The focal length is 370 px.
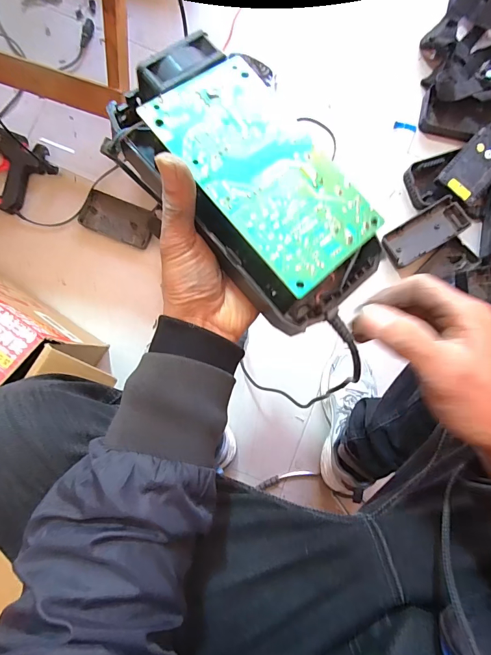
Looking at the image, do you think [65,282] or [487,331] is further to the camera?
[65,282]

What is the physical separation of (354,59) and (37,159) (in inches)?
29.01

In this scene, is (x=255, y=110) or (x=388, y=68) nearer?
(x=255, y=110)

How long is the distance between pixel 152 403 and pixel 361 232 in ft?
0.61

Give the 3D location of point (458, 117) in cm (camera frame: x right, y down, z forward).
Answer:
(47.1, -46.5, 81.5)

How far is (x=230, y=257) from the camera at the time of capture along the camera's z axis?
0.26 m

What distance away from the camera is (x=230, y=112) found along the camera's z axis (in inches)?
9.80

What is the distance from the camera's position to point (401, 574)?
310mm

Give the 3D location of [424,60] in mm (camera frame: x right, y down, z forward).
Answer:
(404, -604, 832)

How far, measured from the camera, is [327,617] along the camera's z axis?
0.30 meters

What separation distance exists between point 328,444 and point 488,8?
98.7cm

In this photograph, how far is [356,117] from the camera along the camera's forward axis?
2.738 feet

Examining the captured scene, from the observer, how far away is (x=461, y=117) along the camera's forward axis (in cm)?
81.4

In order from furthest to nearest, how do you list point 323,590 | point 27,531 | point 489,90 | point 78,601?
point 489,90 → point 323,590 → point 27,531 → point 78,601

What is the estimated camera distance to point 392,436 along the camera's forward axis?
54.9 centimetres

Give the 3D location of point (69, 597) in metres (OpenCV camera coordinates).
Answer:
(-0.103, 0.158, 0.216)

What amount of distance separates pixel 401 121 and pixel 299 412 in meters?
0.69

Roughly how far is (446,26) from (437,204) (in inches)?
16.63

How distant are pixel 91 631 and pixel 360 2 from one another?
119.8 centimetres

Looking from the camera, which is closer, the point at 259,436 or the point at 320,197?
the point at 320,197

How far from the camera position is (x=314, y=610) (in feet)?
1.01

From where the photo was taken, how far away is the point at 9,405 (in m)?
0.28

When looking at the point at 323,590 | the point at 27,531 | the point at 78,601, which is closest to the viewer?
the point at 78,601
